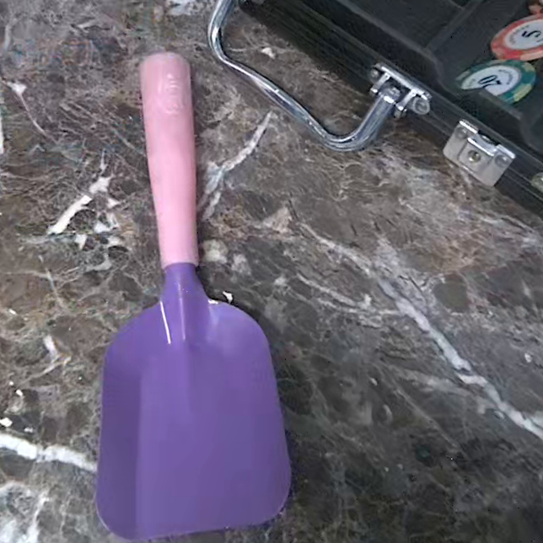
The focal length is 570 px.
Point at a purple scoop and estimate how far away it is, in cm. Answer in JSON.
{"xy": [191, 423], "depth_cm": 22.6}
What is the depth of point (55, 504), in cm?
22.3
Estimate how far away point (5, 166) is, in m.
0.295
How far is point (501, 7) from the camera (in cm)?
31.8
